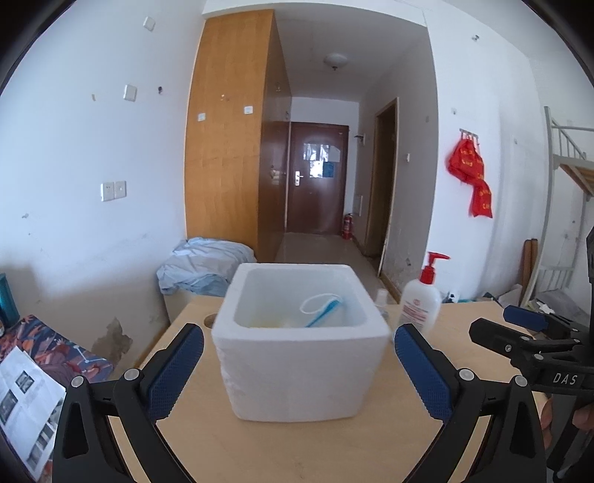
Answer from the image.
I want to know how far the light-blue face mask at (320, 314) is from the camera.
About 30.3 cm.

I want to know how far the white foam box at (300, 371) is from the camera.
About 20.9 cm.

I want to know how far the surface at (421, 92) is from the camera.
About 133.1 cm.

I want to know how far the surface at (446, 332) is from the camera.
About 43.1 cm.

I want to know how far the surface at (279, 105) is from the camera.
About 205.0 cm.

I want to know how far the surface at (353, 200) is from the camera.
About 389.2 cm.

